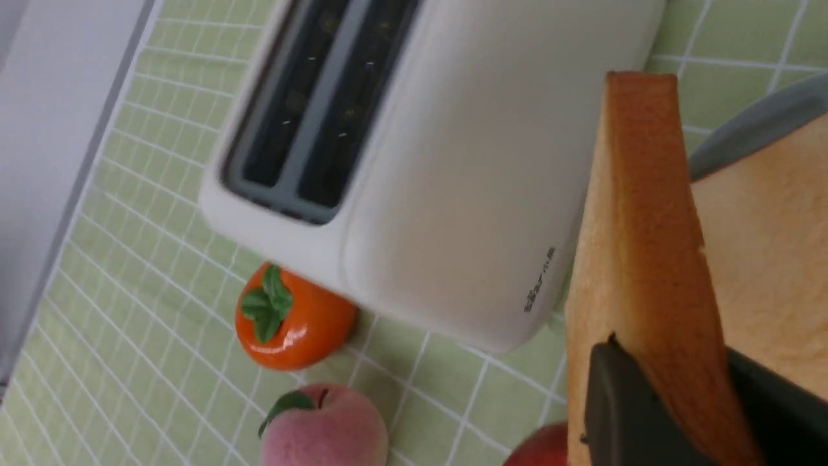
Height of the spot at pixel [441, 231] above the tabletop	0.126 m
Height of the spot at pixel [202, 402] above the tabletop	0.000 m
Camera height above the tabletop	0.300 m
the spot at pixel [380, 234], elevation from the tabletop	0.154 m
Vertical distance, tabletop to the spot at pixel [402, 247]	0.143 m
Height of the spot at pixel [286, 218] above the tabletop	0.160 m
